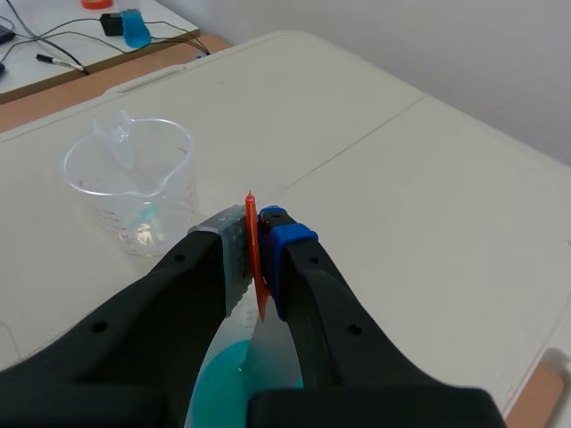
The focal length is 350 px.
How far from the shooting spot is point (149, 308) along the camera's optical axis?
0.07 m

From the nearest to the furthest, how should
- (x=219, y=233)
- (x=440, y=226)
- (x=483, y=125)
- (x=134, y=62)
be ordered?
(x=219, y=233) < (x=440, y=226) < (x=483, y=125) < (x=134, y=62)

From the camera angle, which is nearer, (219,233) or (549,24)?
(219,233)

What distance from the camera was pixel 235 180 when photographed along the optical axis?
36.5 centimetres

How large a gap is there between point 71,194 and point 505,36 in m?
0.59

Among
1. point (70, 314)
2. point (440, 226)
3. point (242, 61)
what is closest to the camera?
point (70, 314)

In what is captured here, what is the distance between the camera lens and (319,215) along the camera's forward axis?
1.120ft

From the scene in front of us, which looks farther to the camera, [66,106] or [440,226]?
[66,106]

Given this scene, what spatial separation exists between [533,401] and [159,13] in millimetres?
1231

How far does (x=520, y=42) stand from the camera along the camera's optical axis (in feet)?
1.57

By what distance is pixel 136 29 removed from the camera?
2.986 ft

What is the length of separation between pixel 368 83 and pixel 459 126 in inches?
5.35

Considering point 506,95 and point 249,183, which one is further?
point 506,95

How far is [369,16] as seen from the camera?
24.60 inches

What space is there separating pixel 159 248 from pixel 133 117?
20.2cm

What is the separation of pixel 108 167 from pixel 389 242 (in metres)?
0.26

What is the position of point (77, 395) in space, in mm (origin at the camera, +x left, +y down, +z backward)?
(27, 23, -44)

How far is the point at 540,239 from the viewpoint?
335 millimetres

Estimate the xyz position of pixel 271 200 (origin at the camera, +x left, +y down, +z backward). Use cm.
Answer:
(1.9, -1.2, -35.1)

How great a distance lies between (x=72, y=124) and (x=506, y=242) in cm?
48.6

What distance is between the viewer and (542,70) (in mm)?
475

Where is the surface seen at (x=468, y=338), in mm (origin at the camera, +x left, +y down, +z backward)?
(-141, 100, -273)

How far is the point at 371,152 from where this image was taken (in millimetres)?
401
